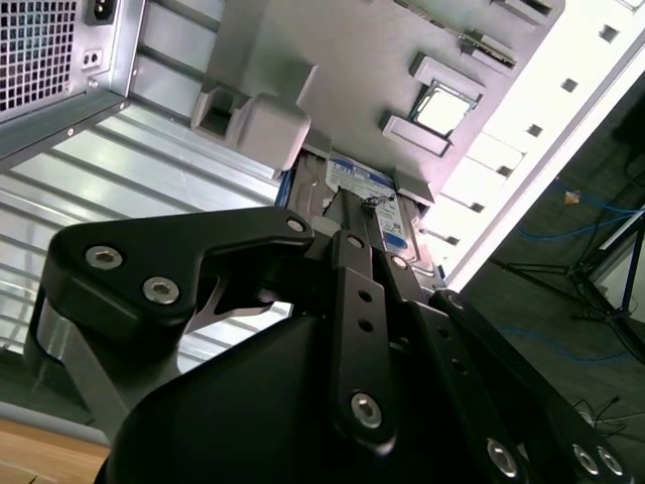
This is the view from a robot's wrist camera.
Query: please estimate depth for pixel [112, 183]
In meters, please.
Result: 0.37 meters.
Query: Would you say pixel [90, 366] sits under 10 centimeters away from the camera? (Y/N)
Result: Y
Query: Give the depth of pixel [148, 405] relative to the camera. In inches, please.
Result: Its depth is about 2 inches.
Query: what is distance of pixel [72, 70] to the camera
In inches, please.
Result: Depth: 10 inches.
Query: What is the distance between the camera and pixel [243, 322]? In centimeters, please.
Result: It's about 45 centimeters away.
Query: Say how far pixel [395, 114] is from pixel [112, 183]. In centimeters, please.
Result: Roughly 26 centimeters.
